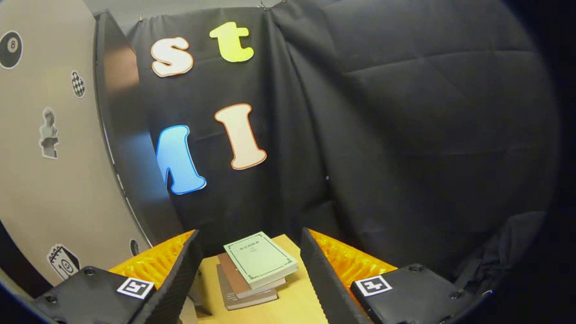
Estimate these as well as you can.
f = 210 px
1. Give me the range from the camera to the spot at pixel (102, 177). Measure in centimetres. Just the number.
21.3
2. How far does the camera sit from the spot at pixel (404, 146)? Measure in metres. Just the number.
0.618
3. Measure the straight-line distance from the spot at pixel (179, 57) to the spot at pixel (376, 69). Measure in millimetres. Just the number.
812
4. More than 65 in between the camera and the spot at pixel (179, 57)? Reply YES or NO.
NO
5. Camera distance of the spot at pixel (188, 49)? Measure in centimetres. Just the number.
72.6
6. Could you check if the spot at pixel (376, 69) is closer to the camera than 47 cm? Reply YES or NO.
NO
